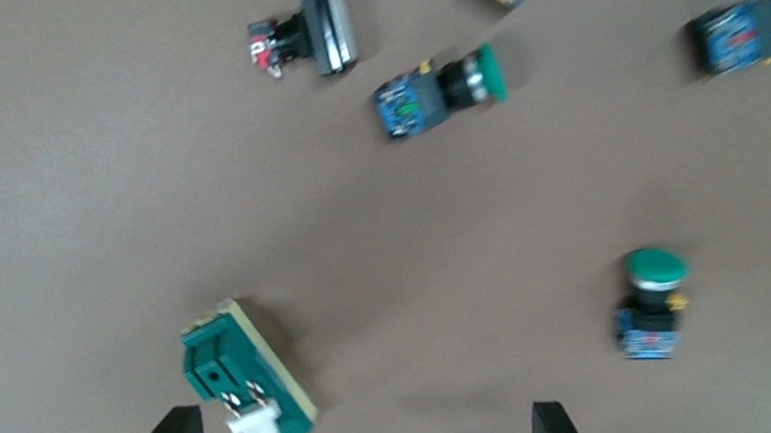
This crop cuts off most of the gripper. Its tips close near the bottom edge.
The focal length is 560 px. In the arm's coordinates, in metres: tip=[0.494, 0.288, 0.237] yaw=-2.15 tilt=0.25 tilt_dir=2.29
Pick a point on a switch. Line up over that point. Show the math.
Switch: pixel (245, 374)
Going straight down, the gripper lands at: (408, 176)
Offset right in the picture ≈ -0.117 m
Offset up in the picture ≈ -0.135 m
Picture right, in the arm's axes = (cos(yaw), sin(yaw)) = (cos(-2.15), sin(-2.15)) = (-0.547, -0.837)
Picture up, in the arm's axes = (-sin(yaw), cos(yaw)) = (0.837, -0.547)
Move = offset right × picture right + offset up × picture up = -0.117 × (-0.547, -0.837) + (-0.135) × (0.837, -0.547) = (-0.049, 0.172) m
New position = tip + move = (0.494, 0.288) + (-0.049, 0.172) = (0.445, 0.460) m
Distance to move = √((-0.049)² + 0.172²) = 0.179 m
Already lined up (within 0.02 m)? 0.179 ≥ 0.02, so no
